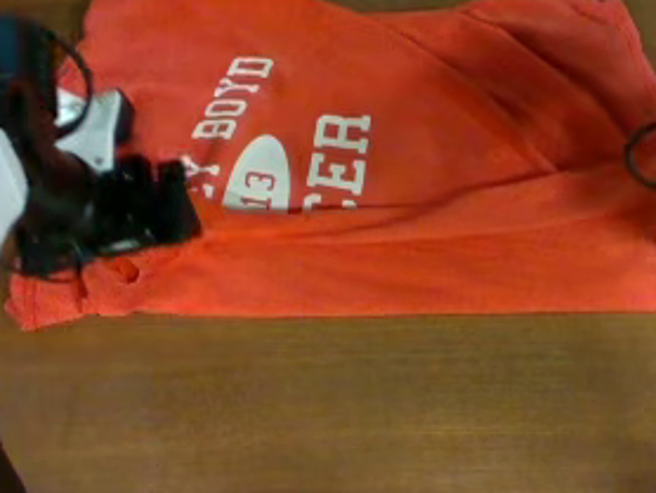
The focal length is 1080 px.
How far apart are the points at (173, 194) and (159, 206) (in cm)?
1.3
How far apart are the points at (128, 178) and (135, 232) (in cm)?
4.2
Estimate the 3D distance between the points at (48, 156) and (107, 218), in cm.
12.2
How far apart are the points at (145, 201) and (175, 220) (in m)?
0.027
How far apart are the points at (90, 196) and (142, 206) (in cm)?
4.0
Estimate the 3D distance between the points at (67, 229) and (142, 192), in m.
0.060
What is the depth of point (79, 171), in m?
0.727
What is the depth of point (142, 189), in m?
0.768
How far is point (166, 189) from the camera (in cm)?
78.7
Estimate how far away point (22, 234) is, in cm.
78.1
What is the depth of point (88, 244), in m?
0.766
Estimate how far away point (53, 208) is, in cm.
70.6
